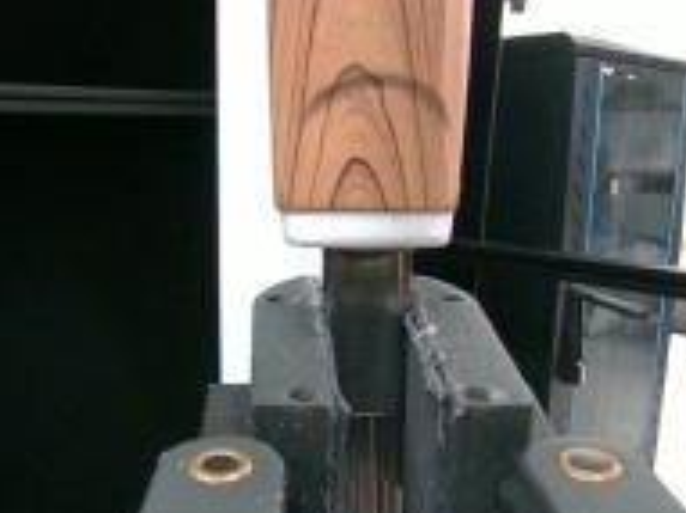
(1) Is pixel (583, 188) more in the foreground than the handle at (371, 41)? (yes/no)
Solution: No.
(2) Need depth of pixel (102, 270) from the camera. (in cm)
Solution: 123.4cm.
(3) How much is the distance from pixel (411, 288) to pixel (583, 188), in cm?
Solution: 147.3cm.
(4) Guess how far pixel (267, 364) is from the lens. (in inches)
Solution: 3.4in.
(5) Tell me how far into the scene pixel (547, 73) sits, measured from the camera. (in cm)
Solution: 142.5cm.
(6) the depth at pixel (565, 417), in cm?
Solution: 155.7cm.
